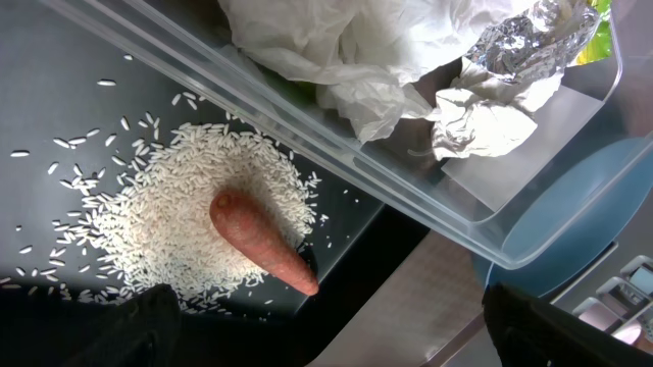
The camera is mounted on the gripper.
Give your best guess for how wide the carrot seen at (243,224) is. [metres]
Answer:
0.023 metres
